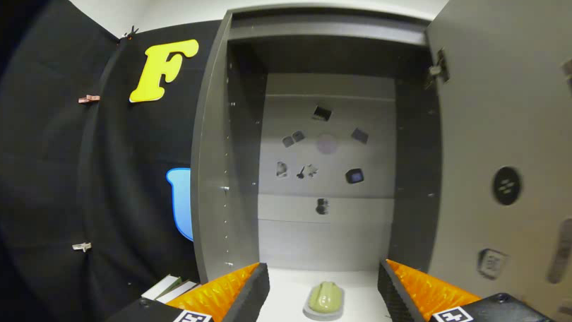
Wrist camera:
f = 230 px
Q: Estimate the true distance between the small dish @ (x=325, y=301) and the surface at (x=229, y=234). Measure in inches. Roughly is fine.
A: 9
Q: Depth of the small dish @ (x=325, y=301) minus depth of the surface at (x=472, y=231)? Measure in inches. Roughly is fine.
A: 6
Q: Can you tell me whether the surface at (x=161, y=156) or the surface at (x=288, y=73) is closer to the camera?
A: surface at (x=288, y=73)
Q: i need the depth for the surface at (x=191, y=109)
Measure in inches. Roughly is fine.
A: 30
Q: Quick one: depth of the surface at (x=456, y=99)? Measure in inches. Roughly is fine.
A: 10
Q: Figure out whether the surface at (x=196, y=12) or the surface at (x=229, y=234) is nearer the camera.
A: surface at (x=229, y=234)
